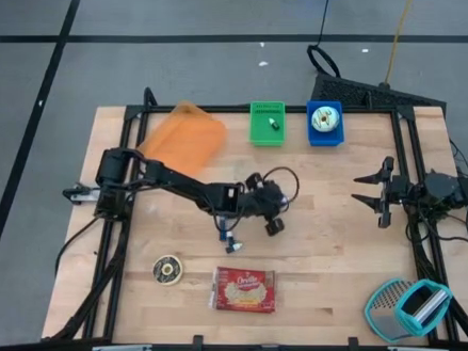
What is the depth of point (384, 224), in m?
0.818
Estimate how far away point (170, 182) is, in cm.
72.5
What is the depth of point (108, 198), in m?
0.849
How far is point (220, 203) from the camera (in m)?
0.815
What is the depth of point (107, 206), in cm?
88.6
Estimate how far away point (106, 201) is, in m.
0.869
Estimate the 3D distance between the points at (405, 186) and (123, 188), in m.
0.625
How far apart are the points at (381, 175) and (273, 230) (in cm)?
31.5
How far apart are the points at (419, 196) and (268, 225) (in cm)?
39.3
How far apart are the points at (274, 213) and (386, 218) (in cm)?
28.8
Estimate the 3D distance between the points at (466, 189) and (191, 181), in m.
0.672
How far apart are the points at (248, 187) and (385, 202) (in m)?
0.371
